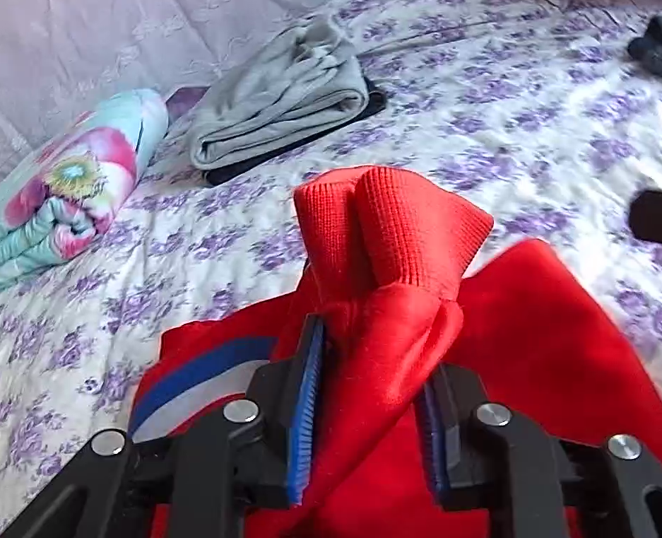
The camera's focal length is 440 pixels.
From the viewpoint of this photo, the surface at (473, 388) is 0.086 m away.
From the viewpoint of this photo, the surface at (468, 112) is 0.408 m away.
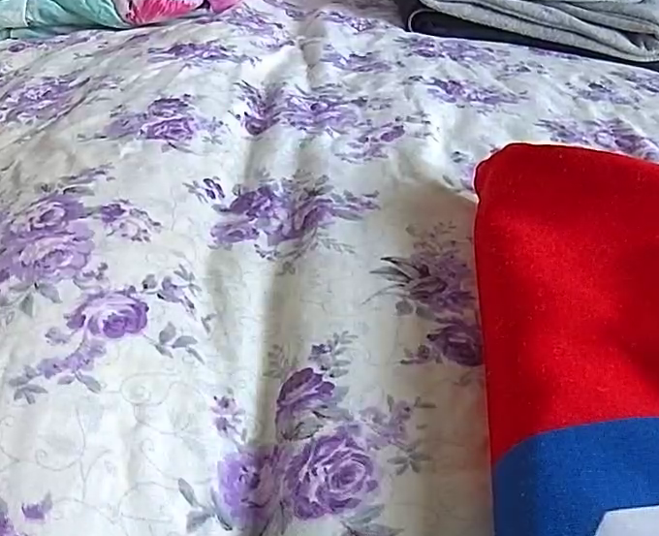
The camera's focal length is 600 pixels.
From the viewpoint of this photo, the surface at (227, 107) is 0.269 m away.
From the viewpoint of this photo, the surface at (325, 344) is 0.155 m away.
